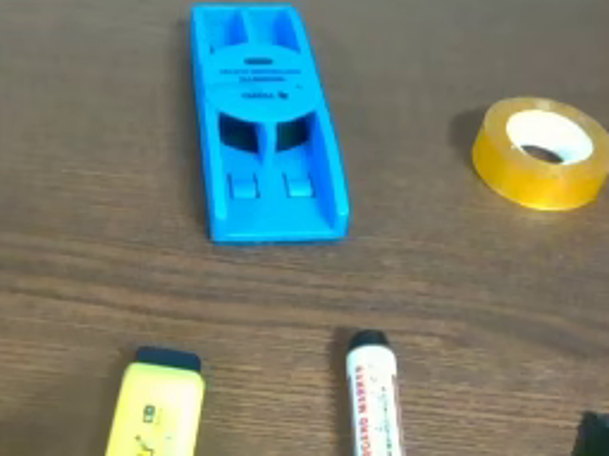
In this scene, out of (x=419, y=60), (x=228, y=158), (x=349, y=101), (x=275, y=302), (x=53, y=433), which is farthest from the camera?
(x=419, y=60)

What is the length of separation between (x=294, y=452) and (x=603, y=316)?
13.3 cm

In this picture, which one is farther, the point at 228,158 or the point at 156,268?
the point at 228,158

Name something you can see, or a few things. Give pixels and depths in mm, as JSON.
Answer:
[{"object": "tape", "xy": [548, 153], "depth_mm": 353}]

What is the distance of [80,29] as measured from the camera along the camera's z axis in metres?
0.39

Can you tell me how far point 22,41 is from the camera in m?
0.38

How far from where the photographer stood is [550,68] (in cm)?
41.9

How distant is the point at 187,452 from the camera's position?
0.771 ft

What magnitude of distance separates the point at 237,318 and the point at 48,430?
0.08 metres

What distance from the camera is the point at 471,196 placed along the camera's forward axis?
13.55 inches

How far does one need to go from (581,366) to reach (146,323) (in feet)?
0.51

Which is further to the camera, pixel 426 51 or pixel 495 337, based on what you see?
pixel 426 51

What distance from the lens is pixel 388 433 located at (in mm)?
248

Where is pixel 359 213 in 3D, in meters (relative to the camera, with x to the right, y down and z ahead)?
(0.022, -0.006, 0.328)

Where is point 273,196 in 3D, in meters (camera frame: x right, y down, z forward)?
(-0.013, -0.013, 0.314)

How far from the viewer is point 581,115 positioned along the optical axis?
360 mm

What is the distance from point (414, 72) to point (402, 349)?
0.555 ft

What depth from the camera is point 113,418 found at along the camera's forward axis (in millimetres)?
249
